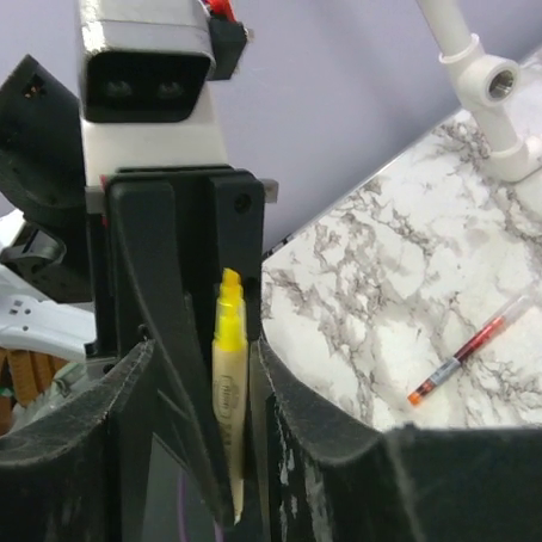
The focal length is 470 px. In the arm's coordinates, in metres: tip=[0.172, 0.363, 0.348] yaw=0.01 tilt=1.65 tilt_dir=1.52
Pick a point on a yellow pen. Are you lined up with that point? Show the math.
Yellow pen: pixel (228, 346)
Going straight down, the gripper lands at: (219, 362)
Error right in the picture ≈ 0.007 m
Error up in the picture ≈ 0.000 m
Picture right, in the arm's axes = (cos(yaw), sin(yaw)) = (cos(0.01), sin(0.01)) = (1.000, 0.010)
Picture up, in the arm's axes = (-sin(yaw), cos(yaw)) = (-0.010, 1.000)
Move = error right × picture right + error up × picture up = 0.007 × (1.000, 0.010) + 0.000 × (-0.010, 1.000) = (0.007, 0.000) m
New position = tip + move = (0.172, 0.363) + (0.007, 0.000) = (0.179, 0.363) m
Length of the move = √(0.007² + 0.000²) = 0.007 m
Lined up (within 0.02 m)? 0.007 < 0.02, so yes
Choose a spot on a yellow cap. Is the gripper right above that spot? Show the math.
Yellow cap: pixel (232, 321)
Going straight down, the gripper lands at: (219, 362)
Error right in the picture ≈ 0.013 m
Error up in the picture ≈ 0.004 m
Picture right, in the arm's axes = (cos(yaw), sin(yaw)) = (cos(0.01), sin(0.01)) = (1.000, 0.010)
Picture up, in the arm's axes = (-sin(yaw), cos(yaw)) = (-0.010, 1.000)
Move = error right × picture right + error up × picture up = 0.013 × (1.000, 0.010) + 0.004 × (-0.010, 1.000) = (0.013, 0.004) m
New position = tip + move = (0.172, 0.363) + (0.013, 0.004) = (0.185, 0.367) m
Length of the move = √(0.013² + 0.004²) = 0.014 m
Lined up (within 0.02 m)? 0.014 < 0.02, so yes
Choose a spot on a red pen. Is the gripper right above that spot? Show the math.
Red pen: pixel (518, 305)
Going straight down, the gripper lands at: (219, 362)
Error right in the picture ≈ 0.102 m
Error up in the picture ≈ 0.203 m
Picture right, in the arm's axes = (cos(yaw), sin(yaw)) = (cos(0.01), sin(0.01)) = (1.000, 0.010)
Picture up, in the arm's axes = (-sin(yaw), cos(yaw)) = (-0.010, 1.000)
Move = error right × picture right + error up × picture up = 0.102 × (1.000, 0.010) + 0.203 × (-0.010, 1.000) = (0.100, 0.204) m
New position = tip + move = (0.172, 0.363) + (0.100, 0.204) = (0.272, 0.567) m
Length of the move = √(0.100² + 0.204²) = 0.227 m
Lined up (within 0.02 m)? 0.227 ≥ 0.02, so no
